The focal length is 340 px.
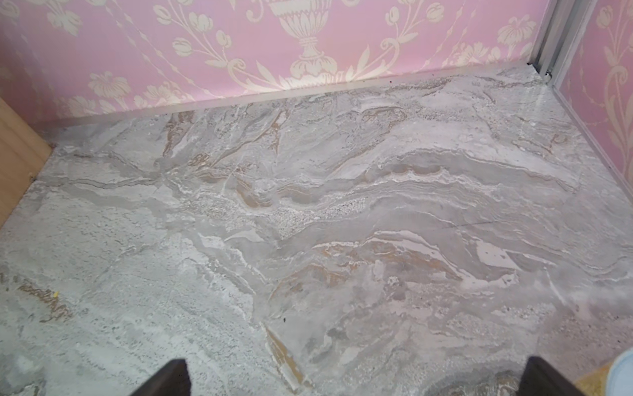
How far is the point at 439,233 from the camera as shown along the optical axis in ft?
0.98

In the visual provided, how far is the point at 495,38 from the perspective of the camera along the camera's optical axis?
42.9 centimetres

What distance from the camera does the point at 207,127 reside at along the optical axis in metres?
0.44

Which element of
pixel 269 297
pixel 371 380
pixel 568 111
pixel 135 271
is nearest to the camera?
pixel 371 380

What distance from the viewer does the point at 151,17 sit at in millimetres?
414

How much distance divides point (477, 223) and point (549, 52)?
0.29 metres

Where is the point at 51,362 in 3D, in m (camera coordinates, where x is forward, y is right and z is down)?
(0.297, -0.209, 0.121)

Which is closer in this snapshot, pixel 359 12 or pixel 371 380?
pixel 371 380

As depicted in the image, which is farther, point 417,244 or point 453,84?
point 453,84

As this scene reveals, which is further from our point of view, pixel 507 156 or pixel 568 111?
pixel 568 111

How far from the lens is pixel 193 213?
14.27 inches

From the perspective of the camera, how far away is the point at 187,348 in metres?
0.28

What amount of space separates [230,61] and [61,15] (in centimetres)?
18.7

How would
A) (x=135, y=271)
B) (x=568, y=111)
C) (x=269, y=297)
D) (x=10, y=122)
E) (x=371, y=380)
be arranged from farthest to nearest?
(x=10, y=122)
(x=568, y=111)
(x=135, y=271)
(x=269, y=297)
(x=371, y=380)

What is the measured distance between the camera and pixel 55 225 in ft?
1.26

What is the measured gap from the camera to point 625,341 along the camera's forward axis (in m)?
0.23

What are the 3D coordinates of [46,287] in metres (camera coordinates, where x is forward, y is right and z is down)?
(0.340, -0.245, 0.075)

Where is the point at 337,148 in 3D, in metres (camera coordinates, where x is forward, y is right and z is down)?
(0.383, 0.026, -0.053)

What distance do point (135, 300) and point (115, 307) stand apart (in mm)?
16

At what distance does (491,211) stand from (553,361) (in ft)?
0.40

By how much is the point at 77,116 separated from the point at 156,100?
0.396 ft

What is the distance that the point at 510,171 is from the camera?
0.33 m

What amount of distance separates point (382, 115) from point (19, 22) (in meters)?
0.43
